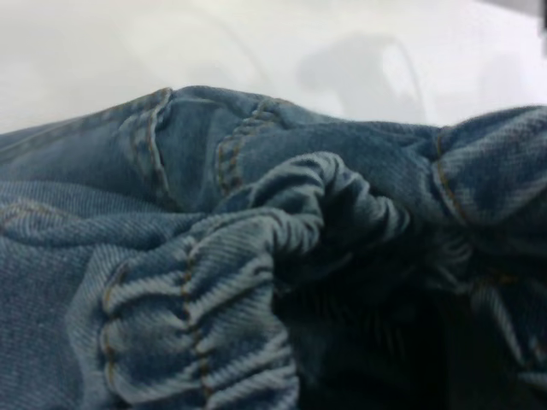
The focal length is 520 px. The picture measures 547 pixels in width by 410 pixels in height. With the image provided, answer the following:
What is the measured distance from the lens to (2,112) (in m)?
0.274

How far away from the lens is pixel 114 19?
32.2 centimetres

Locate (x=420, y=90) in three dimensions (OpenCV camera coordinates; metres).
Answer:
(0.127, -0.109, 0.473)

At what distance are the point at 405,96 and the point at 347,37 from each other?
73 mm

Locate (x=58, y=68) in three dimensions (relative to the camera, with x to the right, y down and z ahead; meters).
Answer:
(-0.123, -0.080, 0.296)

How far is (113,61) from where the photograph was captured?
12.40 inches

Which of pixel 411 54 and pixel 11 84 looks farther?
pixel 411 54

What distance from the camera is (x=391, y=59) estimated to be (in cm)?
46.1

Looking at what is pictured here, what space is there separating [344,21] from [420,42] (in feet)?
0.305

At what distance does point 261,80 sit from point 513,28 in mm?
365

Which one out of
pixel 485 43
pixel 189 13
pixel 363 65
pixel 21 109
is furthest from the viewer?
pixel 485 43

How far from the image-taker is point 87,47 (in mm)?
308

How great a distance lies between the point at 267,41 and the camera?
1.269 ft

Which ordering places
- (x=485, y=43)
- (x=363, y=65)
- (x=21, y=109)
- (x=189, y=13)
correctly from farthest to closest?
1. (x=485, y=43)
2. (x=363, y=65)
3. (x=189, y=13)
4. (x=21, y=109)

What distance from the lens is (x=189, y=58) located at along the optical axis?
1.131 feet

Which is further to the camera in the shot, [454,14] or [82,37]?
[454,14]

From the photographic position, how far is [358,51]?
1.442ft

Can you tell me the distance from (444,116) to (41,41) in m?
0.341

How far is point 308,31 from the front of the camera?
41.3 cm

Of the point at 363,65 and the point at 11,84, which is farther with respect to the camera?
the point at 363,65

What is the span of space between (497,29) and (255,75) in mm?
337

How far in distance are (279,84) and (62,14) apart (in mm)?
149

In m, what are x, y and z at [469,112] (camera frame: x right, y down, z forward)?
(0.182, -0.095, 0.506)
